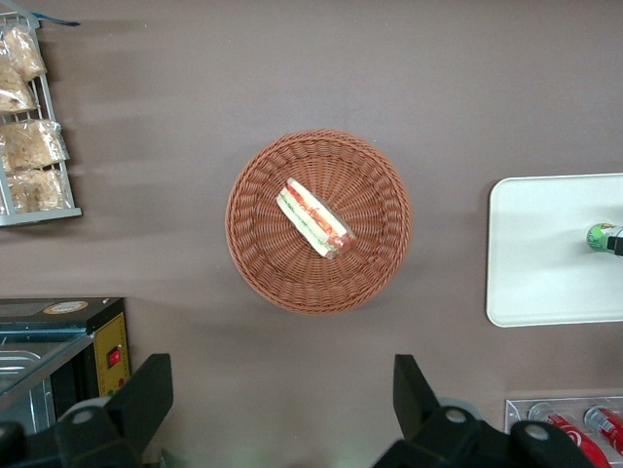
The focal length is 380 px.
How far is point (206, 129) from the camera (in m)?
0.598
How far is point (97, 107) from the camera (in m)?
0.586
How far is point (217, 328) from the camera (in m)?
0.649
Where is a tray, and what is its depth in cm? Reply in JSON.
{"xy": [544, 253], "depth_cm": 63.7}
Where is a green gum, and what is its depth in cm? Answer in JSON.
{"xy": [603, 237], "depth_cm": 59.7}
